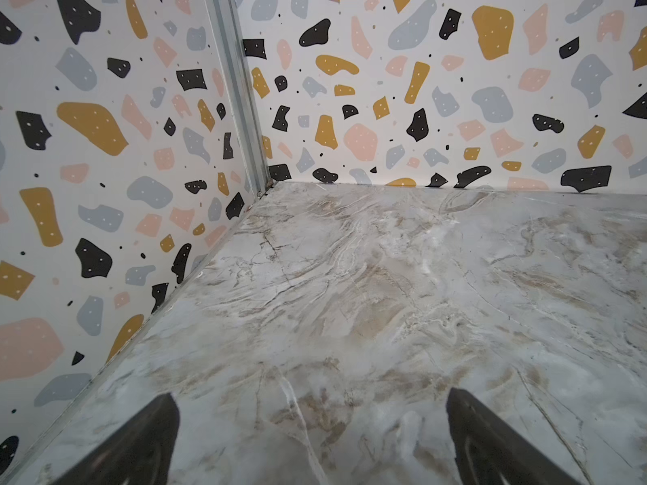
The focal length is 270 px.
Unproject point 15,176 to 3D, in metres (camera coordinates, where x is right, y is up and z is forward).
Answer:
(-0.256, 0.051, 0.220)

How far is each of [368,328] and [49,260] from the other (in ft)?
0.980

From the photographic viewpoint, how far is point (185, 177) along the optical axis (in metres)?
0.390

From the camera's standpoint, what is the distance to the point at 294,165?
53.7 centimetres

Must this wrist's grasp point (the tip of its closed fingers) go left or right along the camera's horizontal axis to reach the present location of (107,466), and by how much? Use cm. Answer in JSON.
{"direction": "left", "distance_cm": 4.7}

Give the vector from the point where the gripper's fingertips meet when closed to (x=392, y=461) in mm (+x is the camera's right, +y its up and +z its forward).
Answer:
(47, -74, 76)

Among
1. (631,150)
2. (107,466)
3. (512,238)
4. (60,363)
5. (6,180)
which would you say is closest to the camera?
(107,466)

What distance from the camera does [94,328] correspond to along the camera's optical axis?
0.918ft

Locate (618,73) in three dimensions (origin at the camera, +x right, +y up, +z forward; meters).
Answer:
(0.362, 0.194, 0.359)

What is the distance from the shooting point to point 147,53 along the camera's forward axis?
0.325 meters

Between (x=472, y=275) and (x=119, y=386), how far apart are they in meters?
0.343

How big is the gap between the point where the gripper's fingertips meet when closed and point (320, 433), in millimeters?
113

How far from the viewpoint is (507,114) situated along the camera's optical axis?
40.8 cm

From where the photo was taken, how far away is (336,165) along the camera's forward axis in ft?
1.687

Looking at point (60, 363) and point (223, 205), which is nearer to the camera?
point (60, 363)

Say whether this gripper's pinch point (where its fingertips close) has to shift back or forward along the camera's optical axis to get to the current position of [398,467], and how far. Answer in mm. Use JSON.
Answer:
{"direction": "forward", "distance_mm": 73}

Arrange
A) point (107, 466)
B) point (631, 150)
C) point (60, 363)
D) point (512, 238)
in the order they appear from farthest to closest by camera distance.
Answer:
point (631, 150), point (512, 238), point (60, 363), point (107, 466)

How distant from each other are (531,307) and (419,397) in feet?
0.455

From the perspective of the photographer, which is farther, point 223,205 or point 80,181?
point 223,205

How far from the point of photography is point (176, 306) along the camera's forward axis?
0.938ft

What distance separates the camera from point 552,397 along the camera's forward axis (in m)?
0.189

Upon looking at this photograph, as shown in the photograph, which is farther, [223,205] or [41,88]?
[223,205]

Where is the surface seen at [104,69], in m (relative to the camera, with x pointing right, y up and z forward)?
(-0.227, 0.167, 0.282)

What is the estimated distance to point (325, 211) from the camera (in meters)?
0.417

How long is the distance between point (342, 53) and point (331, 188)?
186 mm

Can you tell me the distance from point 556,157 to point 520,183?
0.170 ft

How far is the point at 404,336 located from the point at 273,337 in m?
0.117
